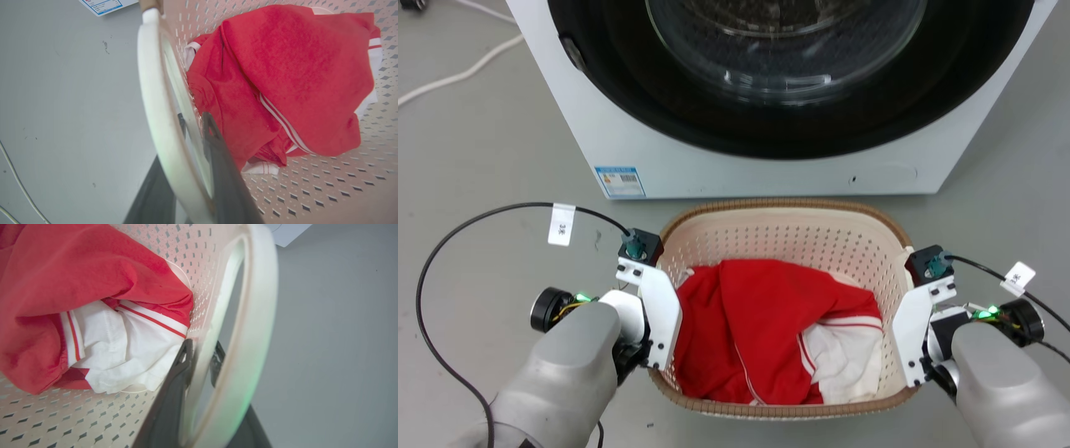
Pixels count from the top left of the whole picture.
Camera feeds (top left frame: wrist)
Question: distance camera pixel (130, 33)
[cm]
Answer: 48.5 centimetres

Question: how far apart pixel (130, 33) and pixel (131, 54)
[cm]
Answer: 7.0 centimetres

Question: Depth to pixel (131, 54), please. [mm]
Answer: 485 millimetres

